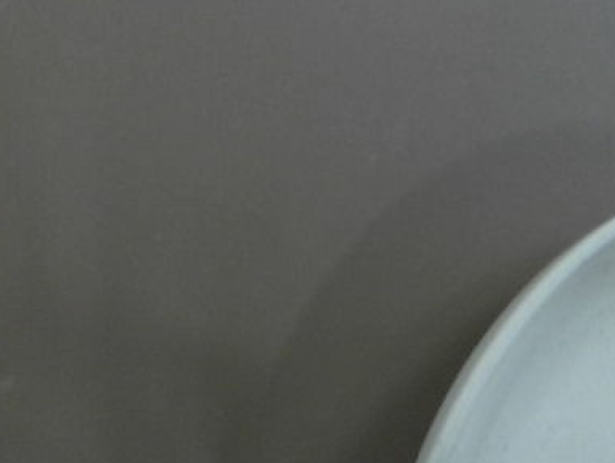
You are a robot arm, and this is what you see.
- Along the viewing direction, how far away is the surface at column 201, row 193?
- 14.9 cm
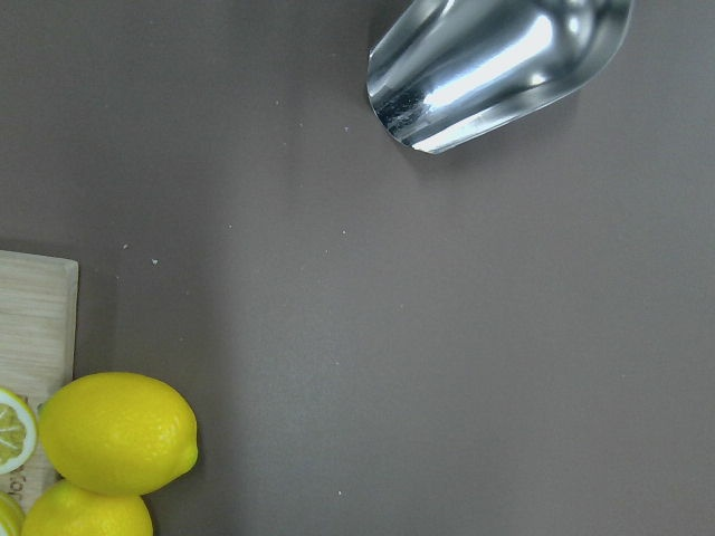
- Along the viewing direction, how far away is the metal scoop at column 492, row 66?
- 29.6 cm
